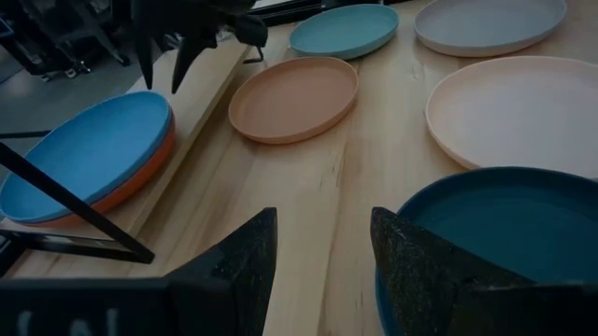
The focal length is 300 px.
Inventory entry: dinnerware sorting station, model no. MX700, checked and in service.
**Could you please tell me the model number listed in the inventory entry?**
MX700

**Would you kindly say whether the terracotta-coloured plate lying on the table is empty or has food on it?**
It is empty.

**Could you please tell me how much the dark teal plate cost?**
Sorry, the photo can't show that.

**I'd like the distance from the camera to the surface at column 404, row 317. A rough figure will do. Use a full sentence.**
The camera is 8 centimeters from the surface at column 404, row 317.

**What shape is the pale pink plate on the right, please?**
Round.

